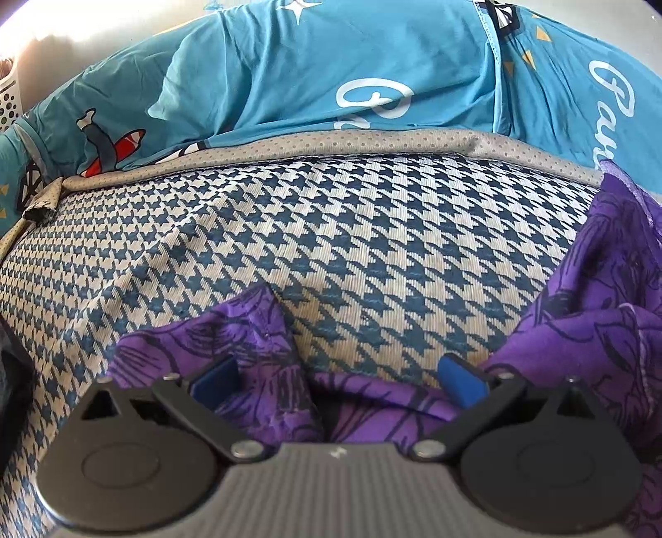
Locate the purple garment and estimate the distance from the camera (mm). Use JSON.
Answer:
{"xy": [256, 331], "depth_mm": 159}

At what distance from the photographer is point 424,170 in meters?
0.26

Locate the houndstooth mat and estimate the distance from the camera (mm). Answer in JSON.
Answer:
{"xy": [331, 232], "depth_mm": 214}

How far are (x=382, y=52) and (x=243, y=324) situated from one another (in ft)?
0.90

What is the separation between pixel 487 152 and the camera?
256 mm

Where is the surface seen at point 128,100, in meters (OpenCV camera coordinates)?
(-0.273, -0.240, 0.277)

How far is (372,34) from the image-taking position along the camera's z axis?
0.737ft

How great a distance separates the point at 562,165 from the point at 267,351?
0.33 metres

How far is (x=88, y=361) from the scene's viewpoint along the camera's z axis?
6.39 inches

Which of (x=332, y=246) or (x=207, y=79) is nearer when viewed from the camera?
(x=332, y=246)

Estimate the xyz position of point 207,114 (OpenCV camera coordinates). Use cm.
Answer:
(-15.0, -19.5, 29.2)

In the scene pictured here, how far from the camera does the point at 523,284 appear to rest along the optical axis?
175 mm

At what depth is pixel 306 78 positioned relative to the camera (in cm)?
26.1

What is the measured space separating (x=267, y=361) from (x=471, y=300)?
0.12 meters

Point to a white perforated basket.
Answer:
(8,95)

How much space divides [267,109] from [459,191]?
20.9cm

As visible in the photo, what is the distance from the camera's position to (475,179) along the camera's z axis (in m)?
0.24

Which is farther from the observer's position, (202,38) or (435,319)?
(202,38)

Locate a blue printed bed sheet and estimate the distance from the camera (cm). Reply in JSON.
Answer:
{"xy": [331, 75], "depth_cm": 25.7}

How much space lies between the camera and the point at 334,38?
0.761 ft

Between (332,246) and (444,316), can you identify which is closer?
(444,316)
